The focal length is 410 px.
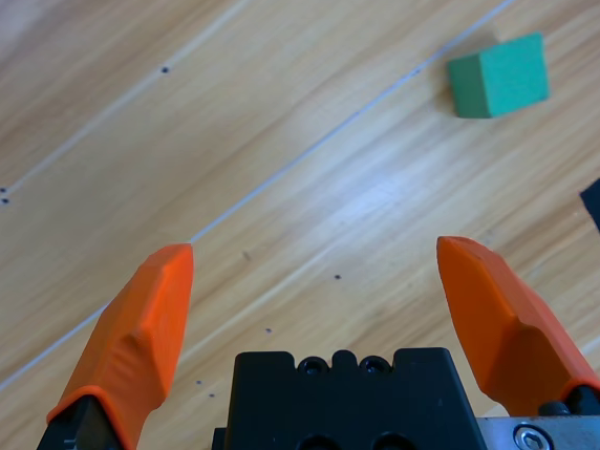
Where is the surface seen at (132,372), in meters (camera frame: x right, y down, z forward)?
(-0.037, 0.033, 0.090)

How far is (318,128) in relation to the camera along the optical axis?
0.283 meters

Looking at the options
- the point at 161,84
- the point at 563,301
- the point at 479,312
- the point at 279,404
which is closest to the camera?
the point at 279,404

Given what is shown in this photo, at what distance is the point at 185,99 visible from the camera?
0.873ft

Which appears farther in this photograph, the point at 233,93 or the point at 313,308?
the point at 313,308

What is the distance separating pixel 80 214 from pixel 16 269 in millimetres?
60

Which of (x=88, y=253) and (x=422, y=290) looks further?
(x=422, y=290)

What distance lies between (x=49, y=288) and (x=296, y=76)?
8.87 inches

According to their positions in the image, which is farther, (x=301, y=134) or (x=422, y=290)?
(x=422, y=290)

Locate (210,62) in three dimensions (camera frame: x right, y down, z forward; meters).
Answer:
(-0.057, -0.104, 0.263)

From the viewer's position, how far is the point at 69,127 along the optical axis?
0.855 ft

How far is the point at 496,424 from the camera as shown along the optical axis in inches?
2.72

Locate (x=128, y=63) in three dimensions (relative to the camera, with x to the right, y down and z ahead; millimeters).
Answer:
(-107, -101, 256)

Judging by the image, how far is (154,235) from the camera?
0.285 m

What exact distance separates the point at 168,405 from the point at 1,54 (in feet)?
0.883

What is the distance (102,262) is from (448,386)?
0.883ft

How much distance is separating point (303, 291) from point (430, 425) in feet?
0.815

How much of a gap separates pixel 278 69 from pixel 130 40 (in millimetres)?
93

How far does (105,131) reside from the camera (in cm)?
26.4

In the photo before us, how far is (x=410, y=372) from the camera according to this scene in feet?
0.245

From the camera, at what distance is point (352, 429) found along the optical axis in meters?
0.064

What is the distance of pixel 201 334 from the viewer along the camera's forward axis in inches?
12.18

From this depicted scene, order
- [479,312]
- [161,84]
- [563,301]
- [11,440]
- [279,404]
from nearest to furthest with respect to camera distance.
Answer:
[279,404] → [479,312] → [161,84] → [11,440] → [563,301]
